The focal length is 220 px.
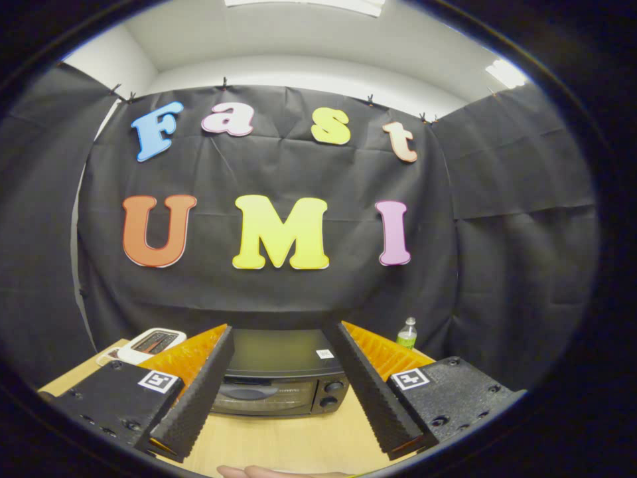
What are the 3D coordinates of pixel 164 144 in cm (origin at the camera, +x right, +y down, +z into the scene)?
(-64.5, -49.5, 68.7)

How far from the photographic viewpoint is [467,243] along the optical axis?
899mm

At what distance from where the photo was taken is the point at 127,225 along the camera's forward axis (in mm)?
583

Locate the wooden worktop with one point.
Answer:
(279, 441)

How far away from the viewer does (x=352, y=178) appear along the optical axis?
920 millimetres

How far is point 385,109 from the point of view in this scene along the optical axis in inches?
44.09

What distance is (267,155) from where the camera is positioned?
2.716 feet

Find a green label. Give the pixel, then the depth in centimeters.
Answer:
[407, 334], 53.2 centimeters

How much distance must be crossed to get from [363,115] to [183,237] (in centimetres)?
118.2

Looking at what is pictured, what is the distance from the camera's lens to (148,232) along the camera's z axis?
0.614m

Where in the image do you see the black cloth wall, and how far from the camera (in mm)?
[279, 292], 705 mm

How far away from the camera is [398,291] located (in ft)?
2.788

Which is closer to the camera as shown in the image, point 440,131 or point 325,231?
point 325,231

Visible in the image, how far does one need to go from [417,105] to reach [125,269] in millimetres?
2097

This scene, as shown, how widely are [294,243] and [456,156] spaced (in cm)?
107.5

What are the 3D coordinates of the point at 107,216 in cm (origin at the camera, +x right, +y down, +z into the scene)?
(-81.2, -11.7, 54.4)

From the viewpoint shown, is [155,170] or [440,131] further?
[440,131]

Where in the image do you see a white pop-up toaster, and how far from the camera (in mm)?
(156, 342), 360 mm

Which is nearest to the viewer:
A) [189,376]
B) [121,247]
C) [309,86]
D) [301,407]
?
[189,376]

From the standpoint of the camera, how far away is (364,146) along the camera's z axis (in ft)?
3.232

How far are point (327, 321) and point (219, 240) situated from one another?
50.7cm
